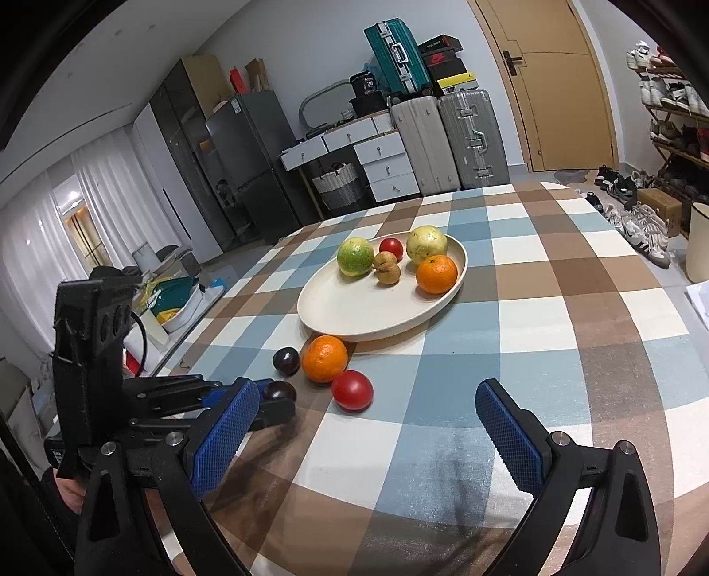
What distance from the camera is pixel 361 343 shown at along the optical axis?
0.843ft

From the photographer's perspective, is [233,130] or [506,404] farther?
[233,130]

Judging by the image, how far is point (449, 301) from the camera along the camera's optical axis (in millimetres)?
235

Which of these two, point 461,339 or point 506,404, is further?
point 461,339

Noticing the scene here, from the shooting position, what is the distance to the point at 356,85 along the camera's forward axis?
140.6 centimetres

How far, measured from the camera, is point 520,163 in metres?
1.744

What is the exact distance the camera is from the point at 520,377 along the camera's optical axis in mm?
166

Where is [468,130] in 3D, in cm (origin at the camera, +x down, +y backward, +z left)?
(-109.9, -134.8, -62.9)

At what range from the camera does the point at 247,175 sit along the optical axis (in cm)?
202.8

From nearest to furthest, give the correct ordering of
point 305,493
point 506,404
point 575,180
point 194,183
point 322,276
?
point 506,404 < point 305,493 < point 322,276 < point 575,180 < point 194,183

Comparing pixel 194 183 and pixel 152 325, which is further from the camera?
pixel 194 183

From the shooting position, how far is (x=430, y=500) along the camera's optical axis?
12.6 cm

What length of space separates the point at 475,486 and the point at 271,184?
2.383m

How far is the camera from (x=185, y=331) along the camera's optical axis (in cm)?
72.4

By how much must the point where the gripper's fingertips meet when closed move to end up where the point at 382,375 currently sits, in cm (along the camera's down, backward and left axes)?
(2.0, -8.8, -1.1)

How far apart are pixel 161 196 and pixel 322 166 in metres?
2.313

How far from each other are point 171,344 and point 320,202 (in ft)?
6.115

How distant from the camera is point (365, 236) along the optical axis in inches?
18.68

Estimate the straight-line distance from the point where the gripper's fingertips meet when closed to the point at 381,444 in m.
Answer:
0.069

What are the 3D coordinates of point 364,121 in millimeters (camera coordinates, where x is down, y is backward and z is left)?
(-1269, -1545, 18)

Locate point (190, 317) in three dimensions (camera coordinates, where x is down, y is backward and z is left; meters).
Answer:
(0.035, -0.772, 0.593)

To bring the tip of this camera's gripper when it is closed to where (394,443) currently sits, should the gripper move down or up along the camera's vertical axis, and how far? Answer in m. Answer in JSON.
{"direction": "down", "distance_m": 0.055}

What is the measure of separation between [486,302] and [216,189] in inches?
117.89

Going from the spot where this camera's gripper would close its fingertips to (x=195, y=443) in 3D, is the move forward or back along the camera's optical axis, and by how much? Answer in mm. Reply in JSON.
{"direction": "back", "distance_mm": 65}

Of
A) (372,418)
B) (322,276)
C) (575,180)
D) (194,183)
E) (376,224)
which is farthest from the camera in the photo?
(194,183)

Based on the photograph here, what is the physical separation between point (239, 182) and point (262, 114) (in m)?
0.665

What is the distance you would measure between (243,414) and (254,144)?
236.2 cm
